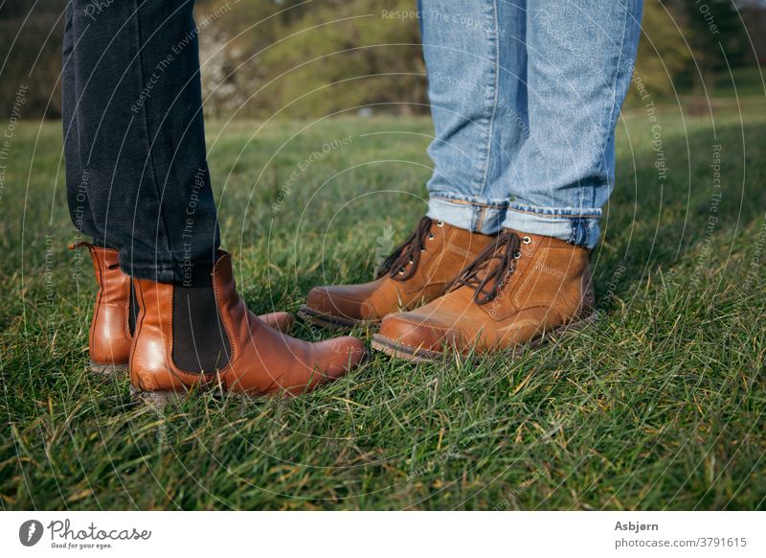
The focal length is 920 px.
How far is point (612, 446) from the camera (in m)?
1.017
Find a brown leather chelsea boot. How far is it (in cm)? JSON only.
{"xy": [234, 341], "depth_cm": 109.4}
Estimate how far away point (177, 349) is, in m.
1.073
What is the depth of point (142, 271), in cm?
104.0
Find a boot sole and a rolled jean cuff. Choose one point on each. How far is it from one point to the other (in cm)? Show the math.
Boot sole: pixel (437, 356), depth ≈ 117.9 cm
Rolled jean cuff: pixel (556, 222), depth ≈ 124.1 cm
Difference in the image plane ≈ 24.1 cm
Depth difference = 124.1 - 117.9 = 6.2 cm
Total distance = √(difference in the image plane² + depth difference²) = √(24.1² + 6.2²) = 24.9 cm
